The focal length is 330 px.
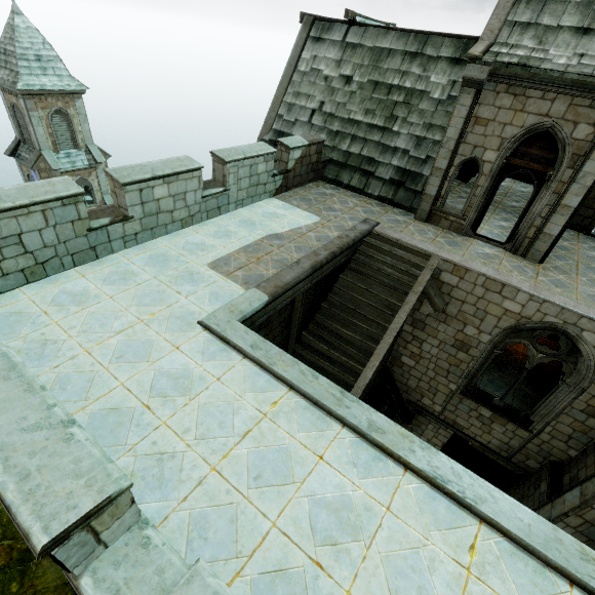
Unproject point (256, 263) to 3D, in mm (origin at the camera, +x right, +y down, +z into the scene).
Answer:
(-1057, -898, 8624)

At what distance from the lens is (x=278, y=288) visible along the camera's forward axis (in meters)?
7.71

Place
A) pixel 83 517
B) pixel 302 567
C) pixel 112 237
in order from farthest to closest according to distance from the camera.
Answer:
pixel 112 237
pixel 302 567
pixel 83 517

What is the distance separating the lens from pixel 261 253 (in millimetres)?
9020

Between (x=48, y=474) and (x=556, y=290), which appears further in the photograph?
(x=556, y=290)

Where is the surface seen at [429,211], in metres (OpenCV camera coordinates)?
(4.79, -3.10, 11.95)

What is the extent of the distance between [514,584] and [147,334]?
649 centimetres

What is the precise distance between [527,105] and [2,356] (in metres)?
12.7

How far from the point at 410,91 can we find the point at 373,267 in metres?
7.71

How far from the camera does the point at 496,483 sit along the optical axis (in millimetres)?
15679

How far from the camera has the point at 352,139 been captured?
1403cm

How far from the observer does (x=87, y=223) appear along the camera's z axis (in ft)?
24.0

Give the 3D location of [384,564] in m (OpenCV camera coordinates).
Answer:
(1.02, 3.15, 3.81)

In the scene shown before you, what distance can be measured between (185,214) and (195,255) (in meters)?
1.64

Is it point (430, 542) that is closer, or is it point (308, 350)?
point (430, 542)

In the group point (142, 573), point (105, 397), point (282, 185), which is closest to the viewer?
point (142, 573)

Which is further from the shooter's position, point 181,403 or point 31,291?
point 31,291

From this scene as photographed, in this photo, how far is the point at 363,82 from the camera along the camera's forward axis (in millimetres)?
13906

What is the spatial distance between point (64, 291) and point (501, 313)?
11.4 meters

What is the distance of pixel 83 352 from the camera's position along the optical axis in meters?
5.70

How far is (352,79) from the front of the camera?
1415 cm

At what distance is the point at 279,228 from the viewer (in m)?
10.4

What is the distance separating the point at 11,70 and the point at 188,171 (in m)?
32.8
